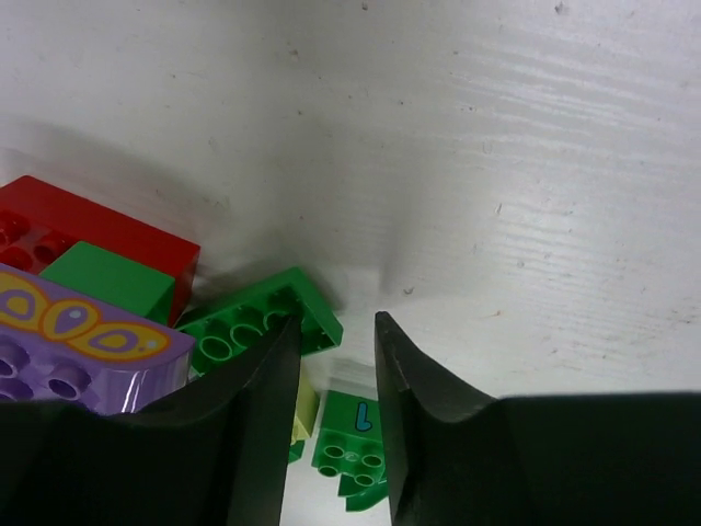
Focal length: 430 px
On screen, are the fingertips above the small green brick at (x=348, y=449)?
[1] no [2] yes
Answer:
2
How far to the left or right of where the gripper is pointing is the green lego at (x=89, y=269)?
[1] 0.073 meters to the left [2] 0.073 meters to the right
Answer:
1
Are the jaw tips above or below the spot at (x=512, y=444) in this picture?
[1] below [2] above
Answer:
2
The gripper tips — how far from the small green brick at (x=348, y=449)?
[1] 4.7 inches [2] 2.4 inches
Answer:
2
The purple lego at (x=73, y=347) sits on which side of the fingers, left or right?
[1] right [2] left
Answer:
2
